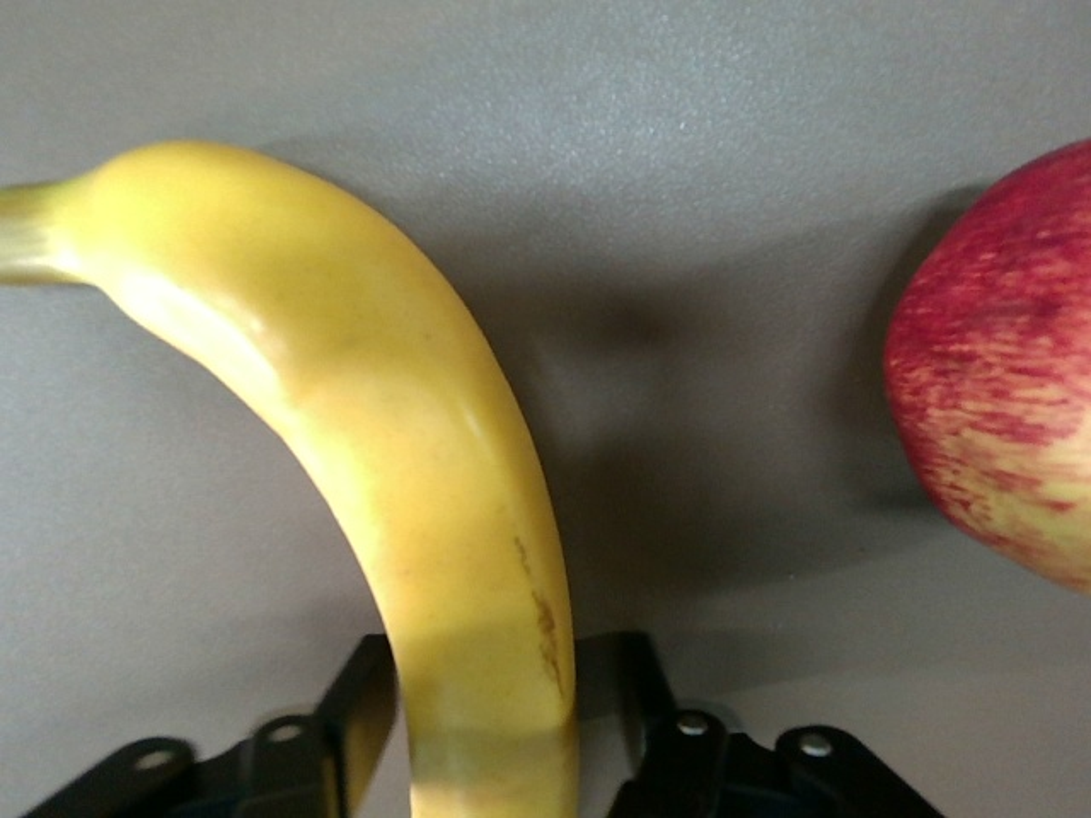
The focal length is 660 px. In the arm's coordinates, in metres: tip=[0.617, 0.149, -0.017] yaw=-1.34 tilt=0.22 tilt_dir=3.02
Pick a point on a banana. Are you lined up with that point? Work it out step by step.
Banana: at (411, 443)
Spot straight below the gripper: (509, 666)
Gap right in the picture ~ -0.007 m
Gap up in the picture ~ 0.074 m
Picture right, in the arm's axes = (cos(yaw), sin(yaw)) = (cos(-1.34), sin(-1.34)) = (0.229, -0.973)
Picture up, in the arm's axes = (-sin(yaw), cos(yaw)) = (0.973, 0.229)
Move = gap right * picture right + gap up * picture up = -0.007 * (0.229, -0.973) + 0.074 * (0.973, 0.229) = (0.070, 0.024) m
Target = tip + move = (0.617, 0.149) + (0.070, 0.024) = (0.687, 0.173) m
Distance to move = sqrt(0.070**2 + 0.024**2) = 0.074 m
Lined up (within 0.02 m)? 0.074 >= 0.02, so no
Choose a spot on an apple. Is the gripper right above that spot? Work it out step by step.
Apple: at (1006, 428)
Spot straight below the gripper: (509, 666)
Gap right in the picture ~ 0.077 m
Gap up in the picture ~ 0.079 m
Picture right, in the arm's axes = (cos(yaw), sin(yaw)) = (cos(-1.34), sin(-1.34)) = (0.229, -0.973)
Picture up, in the arm's axes = (-sin(yaw), cos(yaw)) = (0.973, 0.229)
Move = gap right * picture right + gap up * picture up = 0.077 * (0.229, -0.973) + 0.079 * (0.973, 0.229) = (0.095, -0.057) m
Target = tip + move = (0.617, 0.149) + (0.095, -0.057) = (0.712, 0.092) m
Distance to move = sqrt(0.095**2 + (-0.057)**2) = 0.111 m
Lined up (within 0.02 m)? 0.111 >= 0.02, so no
